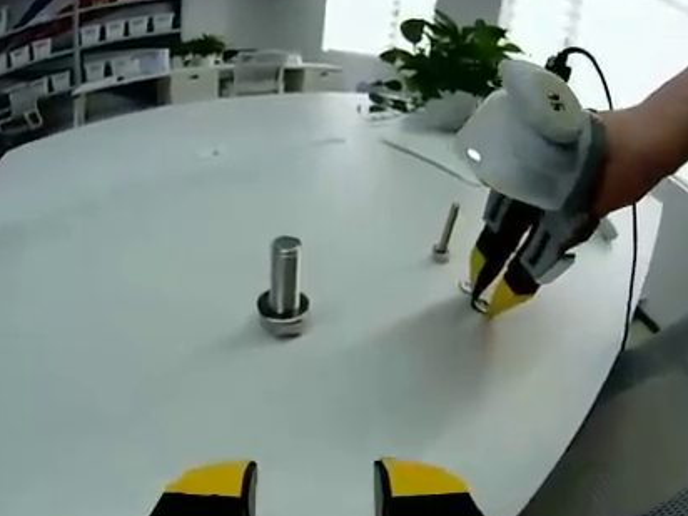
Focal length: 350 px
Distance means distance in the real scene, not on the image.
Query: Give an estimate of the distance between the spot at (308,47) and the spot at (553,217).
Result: approx. 5267 millimeters
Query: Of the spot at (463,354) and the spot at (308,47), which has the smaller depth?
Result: the spot at (463,354)
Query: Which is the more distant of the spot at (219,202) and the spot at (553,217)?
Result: the spot at (219,202)
